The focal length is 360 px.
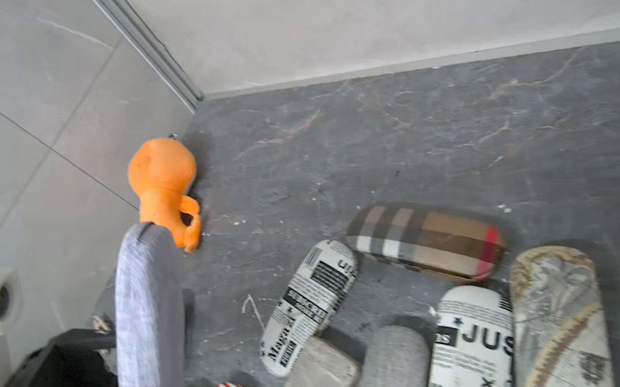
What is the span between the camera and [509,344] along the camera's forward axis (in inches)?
11.51

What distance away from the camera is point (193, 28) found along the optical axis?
0.715 m

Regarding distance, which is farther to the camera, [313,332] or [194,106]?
[194,106]

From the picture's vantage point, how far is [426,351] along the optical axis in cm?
31.5

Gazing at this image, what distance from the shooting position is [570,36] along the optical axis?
46.0 cm

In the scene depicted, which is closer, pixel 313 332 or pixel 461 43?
pixel 313 332

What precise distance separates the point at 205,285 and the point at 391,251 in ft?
0.979

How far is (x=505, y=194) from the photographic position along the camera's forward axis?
0.393 metres

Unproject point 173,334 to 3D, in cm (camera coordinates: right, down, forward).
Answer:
(-8.9, 8.5, 21.8)

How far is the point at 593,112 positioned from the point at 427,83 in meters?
0.199

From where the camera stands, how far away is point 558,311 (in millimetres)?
282

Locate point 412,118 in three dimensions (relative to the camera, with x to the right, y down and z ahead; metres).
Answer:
(0.138, -0.092, 0.509)

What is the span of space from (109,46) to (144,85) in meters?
0.091

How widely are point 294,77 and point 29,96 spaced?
462mm

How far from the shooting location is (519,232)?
0.364 metres

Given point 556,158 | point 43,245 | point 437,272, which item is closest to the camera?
point 437,272

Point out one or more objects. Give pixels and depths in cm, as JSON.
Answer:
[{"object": "map-print case", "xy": [564, 355], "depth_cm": 26.4}]

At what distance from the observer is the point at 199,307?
0.509 m
